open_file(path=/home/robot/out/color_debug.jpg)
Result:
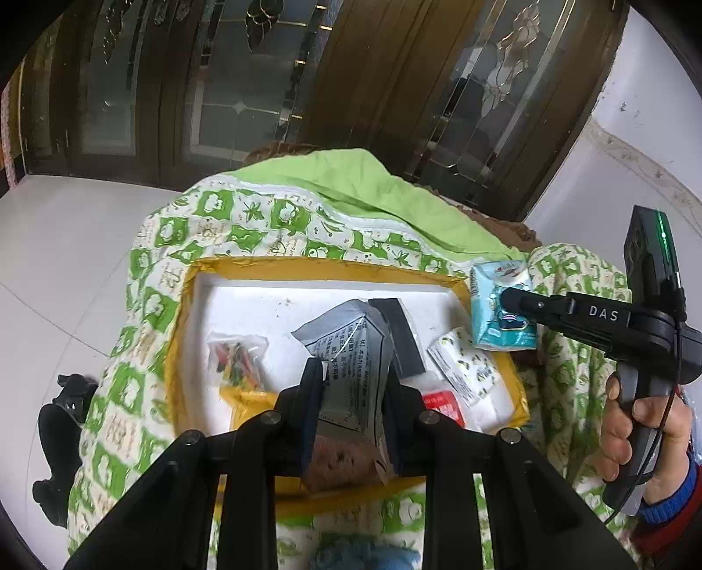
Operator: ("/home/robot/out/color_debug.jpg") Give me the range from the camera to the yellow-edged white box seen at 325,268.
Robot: It's about 0.249 m away.
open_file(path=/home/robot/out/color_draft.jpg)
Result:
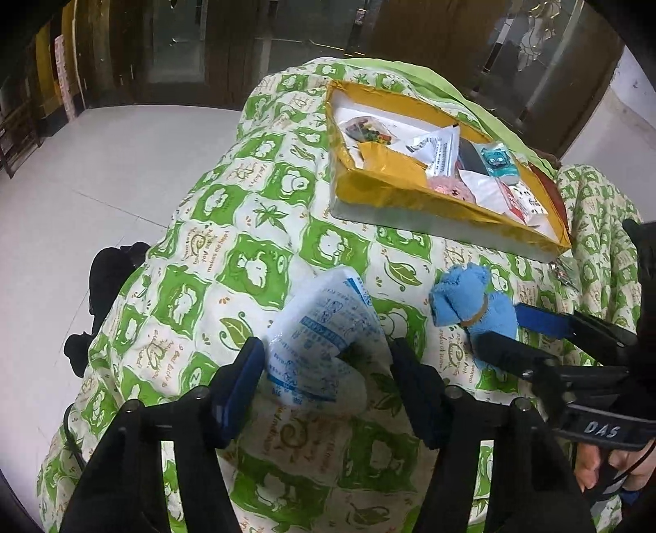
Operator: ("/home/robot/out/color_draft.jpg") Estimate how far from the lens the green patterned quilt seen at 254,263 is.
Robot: That's 0.147 m.
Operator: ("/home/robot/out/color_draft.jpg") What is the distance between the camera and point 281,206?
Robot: Roughly 0.167 m from the viewpoint.
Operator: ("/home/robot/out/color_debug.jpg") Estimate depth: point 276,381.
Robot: The camera is 0.201 m from point 276,381.
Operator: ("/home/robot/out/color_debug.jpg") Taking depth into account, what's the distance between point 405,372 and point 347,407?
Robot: Roughly 0.125 m in a straight line.
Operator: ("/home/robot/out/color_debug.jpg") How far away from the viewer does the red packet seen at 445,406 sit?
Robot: Its depth is about 0.197 m.
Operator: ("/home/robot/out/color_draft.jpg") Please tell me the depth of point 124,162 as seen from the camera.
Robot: Its depth is about 0.760 m.
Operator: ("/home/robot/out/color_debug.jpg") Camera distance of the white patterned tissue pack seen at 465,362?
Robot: Somewhere near 0.237 m.
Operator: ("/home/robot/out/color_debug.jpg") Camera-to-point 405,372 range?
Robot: Its depth is about 0.218 m.
